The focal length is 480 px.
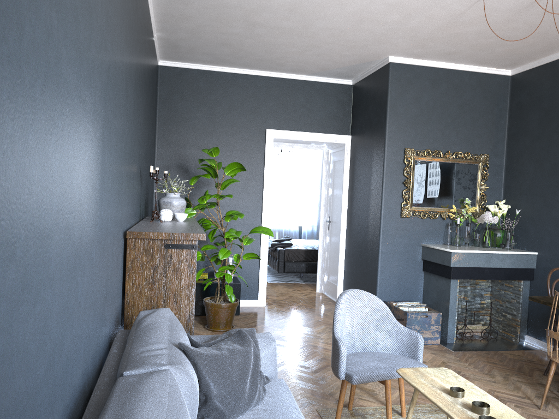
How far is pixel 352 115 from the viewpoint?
6.37 meters

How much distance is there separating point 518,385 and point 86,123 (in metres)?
3.79

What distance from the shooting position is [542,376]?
4108mm

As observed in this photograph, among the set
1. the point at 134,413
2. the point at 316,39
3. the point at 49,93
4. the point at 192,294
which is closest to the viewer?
the point at 49,93

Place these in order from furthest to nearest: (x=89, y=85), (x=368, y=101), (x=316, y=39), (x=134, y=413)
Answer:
(x=368, y=101)
(x=316, y=39)
(x=89, y=85)
(x=134, y=413)

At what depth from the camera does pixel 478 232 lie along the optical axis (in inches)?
220

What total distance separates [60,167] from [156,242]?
163cm

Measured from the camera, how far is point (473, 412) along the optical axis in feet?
6.65

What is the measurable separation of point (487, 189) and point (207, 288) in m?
3.44

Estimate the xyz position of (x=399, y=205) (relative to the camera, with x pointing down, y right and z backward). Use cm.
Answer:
(-13, 134, -538)

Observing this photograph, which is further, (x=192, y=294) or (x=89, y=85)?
(x=192, y=294)

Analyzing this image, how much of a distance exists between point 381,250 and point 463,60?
2.25m

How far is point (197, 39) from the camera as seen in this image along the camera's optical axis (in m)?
4.98

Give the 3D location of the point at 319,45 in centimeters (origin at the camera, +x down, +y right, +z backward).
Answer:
(-177, 41, -498)

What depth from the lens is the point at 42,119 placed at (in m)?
1.06

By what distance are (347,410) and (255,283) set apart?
3132 mm

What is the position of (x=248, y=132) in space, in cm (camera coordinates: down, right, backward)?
(-108, -39, -614)

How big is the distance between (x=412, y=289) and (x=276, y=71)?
314cm

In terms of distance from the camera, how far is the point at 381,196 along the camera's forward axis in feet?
17.6

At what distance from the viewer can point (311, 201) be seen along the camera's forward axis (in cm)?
1107

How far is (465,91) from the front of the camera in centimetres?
548

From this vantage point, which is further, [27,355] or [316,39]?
[316,39]

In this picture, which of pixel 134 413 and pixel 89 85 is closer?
pixel 134 413
